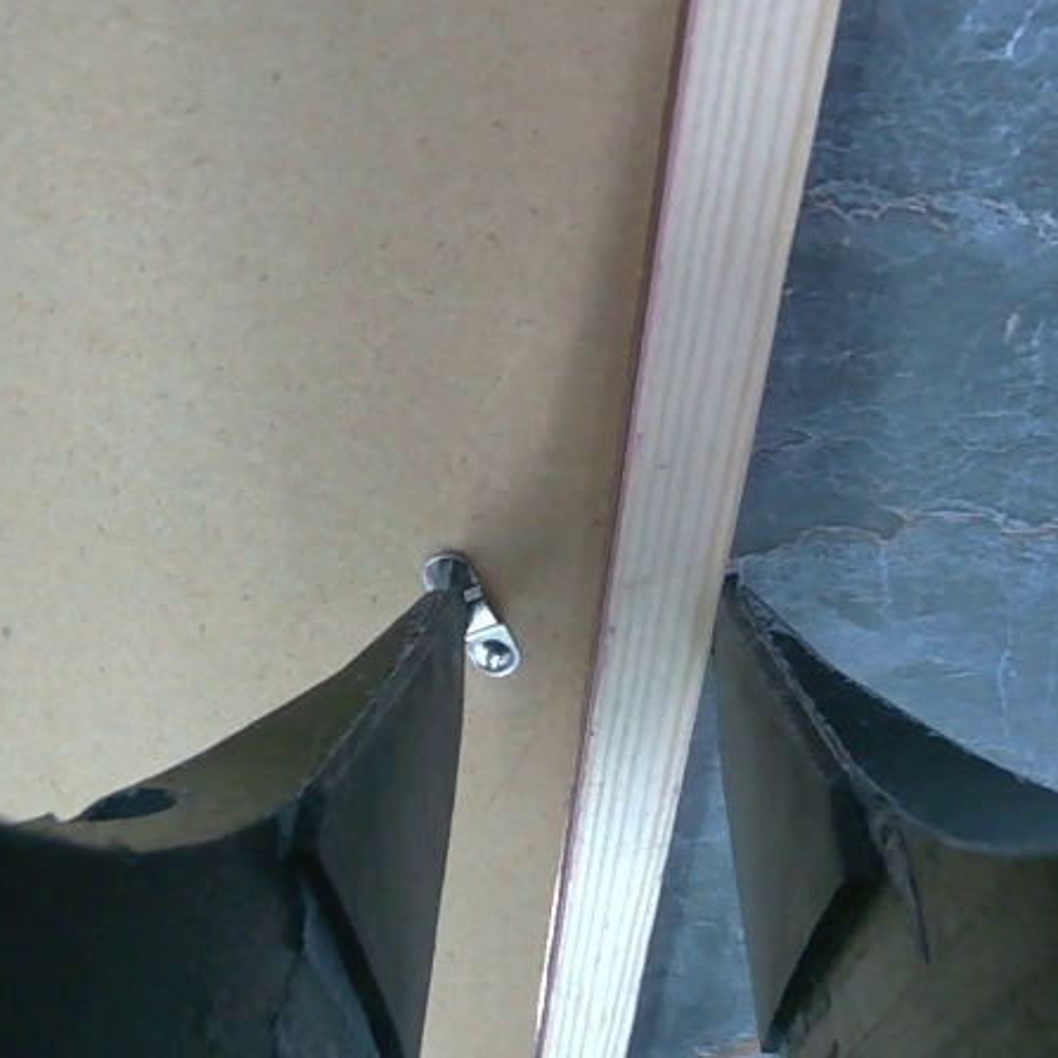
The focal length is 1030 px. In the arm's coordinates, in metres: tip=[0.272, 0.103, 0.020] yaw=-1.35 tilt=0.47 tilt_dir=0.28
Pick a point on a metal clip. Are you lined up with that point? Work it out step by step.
Metal clip: pixel (495, 644)
Where the gripper would land: (590, 570)
Gap right in the picture ≈ -0.016 m
Gap up in the picture ≈ -0.015 m
Picture right, in the arm's axes = (cos(yaw), sin(yaw)) = (cos(-1.35), sin(-1.35)) = (0.219, -0.976)
Picture up, in the arm's axes = (-sin(yaw), cos(yaw)) = (0.976, 0.219)
Move = gap right × picture right + gap up × picture up = -0.016 × (0.219, -0.976) + (-0.015) × (0.976, 0.219) = (-0.018, 0.012) m
New position = tip + move = (0.272, 0.103) + (-0.018, 0.012) = (0.254, 0.115) m
Distance to move = √((-0.018)² + 0.012²) = 0.022 m
Lined up (within 0.02 m)? 0.022 ≥ 0.02, so no
